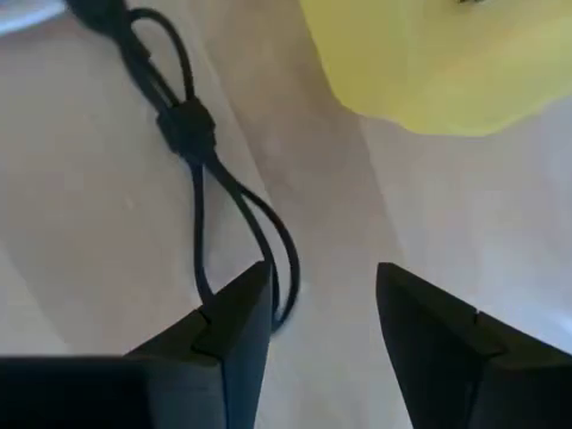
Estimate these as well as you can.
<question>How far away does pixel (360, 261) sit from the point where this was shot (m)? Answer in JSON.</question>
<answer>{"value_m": 0.171}</answer>
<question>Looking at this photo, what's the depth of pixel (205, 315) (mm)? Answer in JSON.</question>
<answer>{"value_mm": 72}</answer>
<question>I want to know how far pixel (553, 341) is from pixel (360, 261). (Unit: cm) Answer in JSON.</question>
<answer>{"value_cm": 13.7}</answer>
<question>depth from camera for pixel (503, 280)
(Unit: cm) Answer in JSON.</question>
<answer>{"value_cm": 19.7}</answer>
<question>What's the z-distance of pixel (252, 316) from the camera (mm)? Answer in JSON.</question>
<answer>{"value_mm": 76}</answer>
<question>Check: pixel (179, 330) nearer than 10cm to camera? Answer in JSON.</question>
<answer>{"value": true}</answer>
